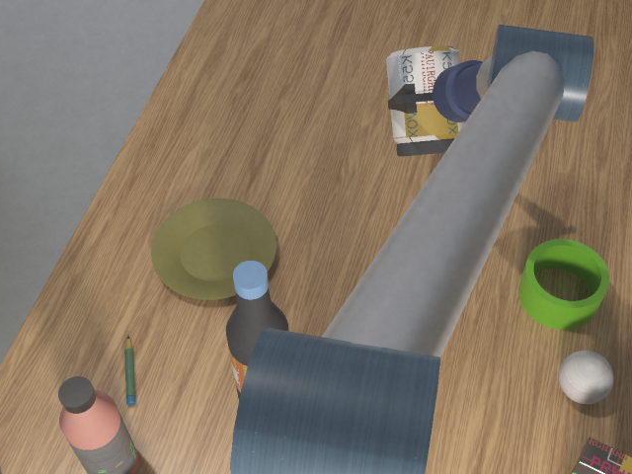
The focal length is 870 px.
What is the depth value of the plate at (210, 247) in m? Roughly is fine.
About 1.06 m from the camera.

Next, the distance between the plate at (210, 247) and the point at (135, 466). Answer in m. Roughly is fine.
~0.28 m

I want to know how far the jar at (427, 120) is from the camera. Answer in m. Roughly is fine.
I'd estimate 0.95 m.

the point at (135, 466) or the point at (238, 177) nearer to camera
The nearer one is the point at (135, 466).

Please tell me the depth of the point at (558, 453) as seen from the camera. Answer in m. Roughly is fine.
That's 0.90 m.

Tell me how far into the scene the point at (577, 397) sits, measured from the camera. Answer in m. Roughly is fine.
The point at (577, 397) sits about 0.91 m away.

